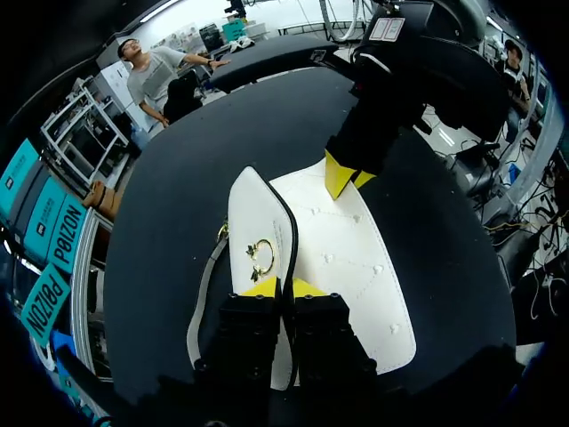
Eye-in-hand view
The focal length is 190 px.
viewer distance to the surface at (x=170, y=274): 22.4 centimeters.
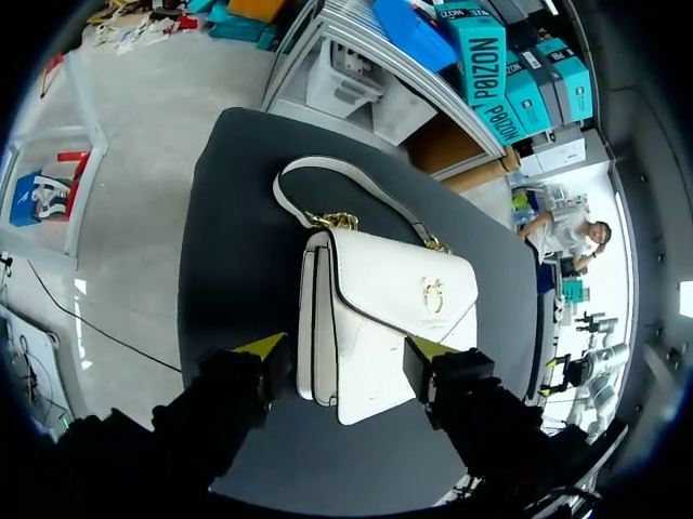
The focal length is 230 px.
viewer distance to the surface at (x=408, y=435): 22.9 centimeters.
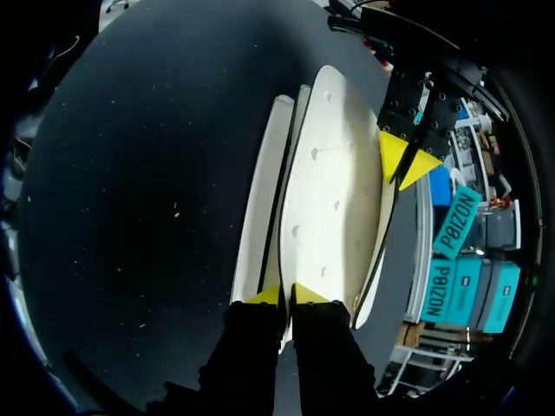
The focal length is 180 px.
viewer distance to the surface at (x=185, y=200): 10.5 centimeters.
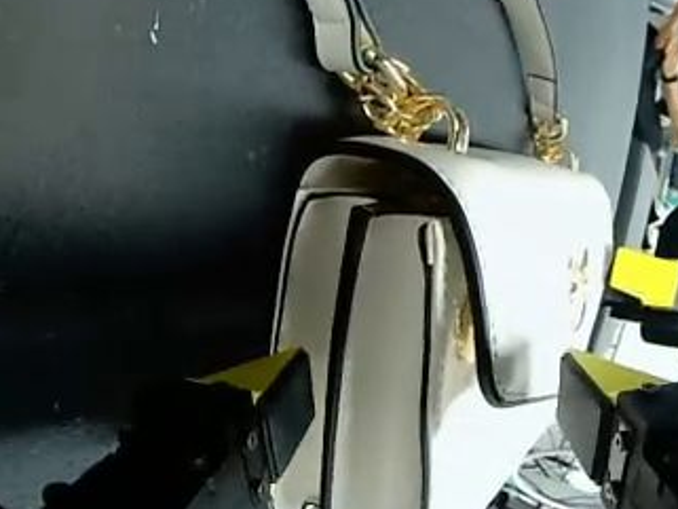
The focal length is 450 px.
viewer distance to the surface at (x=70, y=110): 7.1 centimeters.
